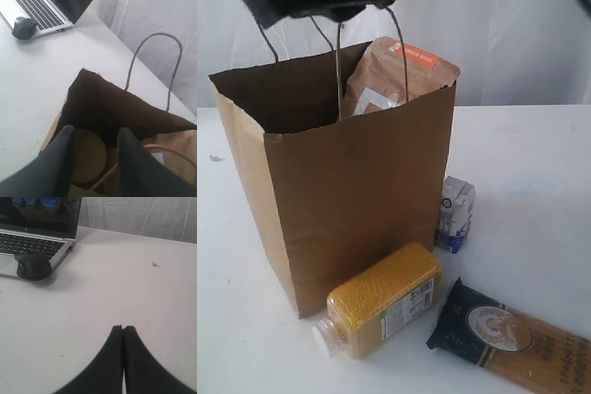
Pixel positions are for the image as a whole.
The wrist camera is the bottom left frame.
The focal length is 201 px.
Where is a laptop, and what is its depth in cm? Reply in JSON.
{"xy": [29, 236], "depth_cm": 56.3}
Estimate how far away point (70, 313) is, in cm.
36.7
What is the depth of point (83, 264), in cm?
50.4
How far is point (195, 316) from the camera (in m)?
0.39
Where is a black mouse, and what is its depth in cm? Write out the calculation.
Position in the image: (33, 266)
Opposite edges: (31, 252), (36, 280)
Size in the image = sqrt((36 - 31)^2 + (280 - 252)^2) = 28 px
Physical size ≈ 5.9 cm
Distance = focal length * physical size / size in the image = 201 * 5.9 / 28 = 42.4 cm
